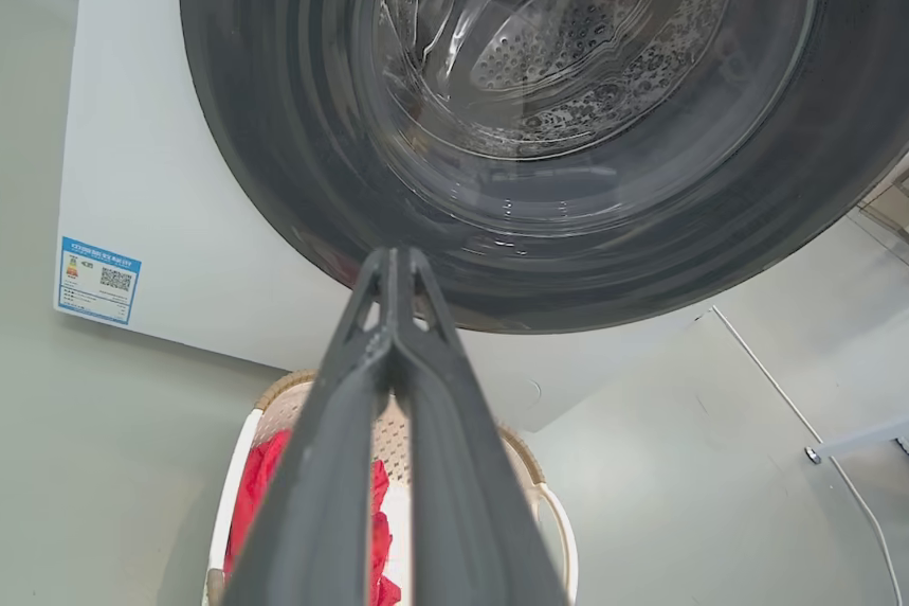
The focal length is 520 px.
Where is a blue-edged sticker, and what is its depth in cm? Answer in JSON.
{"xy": [97, 273], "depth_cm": 52.2}
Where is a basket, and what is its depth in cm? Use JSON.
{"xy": [276, 411], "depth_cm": 46.2}
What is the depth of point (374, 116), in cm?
39.2
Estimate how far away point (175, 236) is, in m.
0.478
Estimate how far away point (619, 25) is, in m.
0.371
